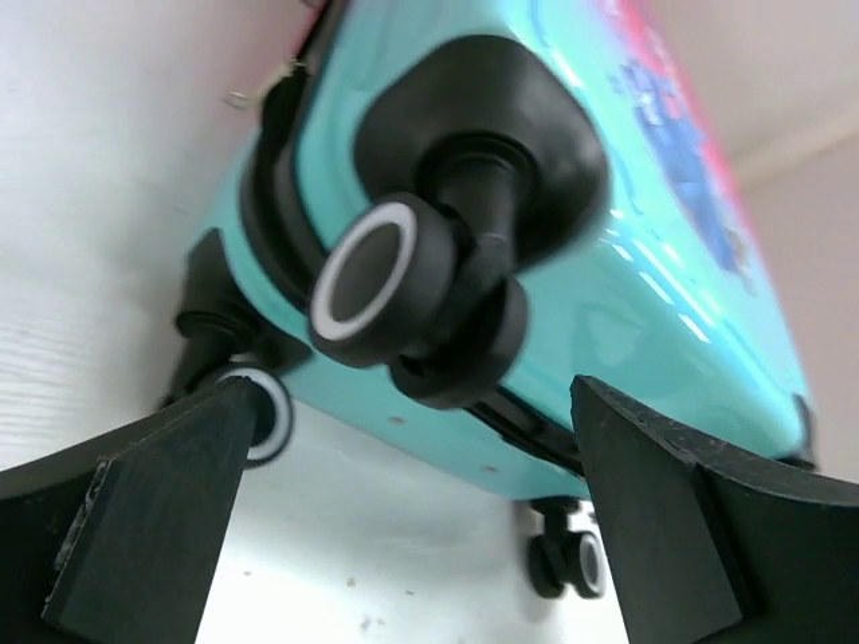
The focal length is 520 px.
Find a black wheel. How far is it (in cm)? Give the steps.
Location: (544, 577)
Opposite edges: (529, 540), (554, 599)
Size in the image = sqrt((554 - 529)^2 + (599 - 540)^2) = 64 px
True size ≈ 5.2 cm
Depth = focal length * true size / size in the image = 520 * 5.2 / 64 = 42.2 cm
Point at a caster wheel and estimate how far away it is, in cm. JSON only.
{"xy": [275, 421], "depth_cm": 26.9}
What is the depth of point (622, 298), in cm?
22.1
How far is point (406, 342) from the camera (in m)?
0.15
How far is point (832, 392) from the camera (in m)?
0.69
